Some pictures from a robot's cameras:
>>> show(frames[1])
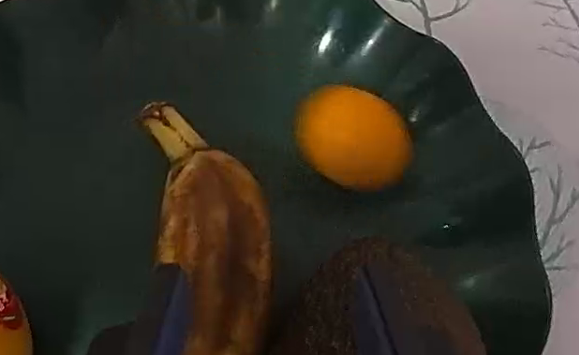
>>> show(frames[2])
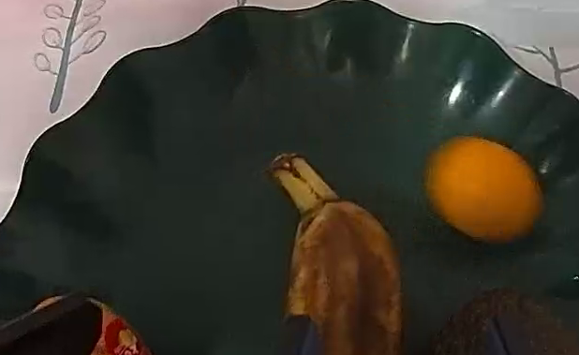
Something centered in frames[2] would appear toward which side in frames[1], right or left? left
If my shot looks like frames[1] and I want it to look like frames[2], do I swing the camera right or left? left
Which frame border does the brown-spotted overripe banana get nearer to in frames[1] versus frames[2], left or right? left
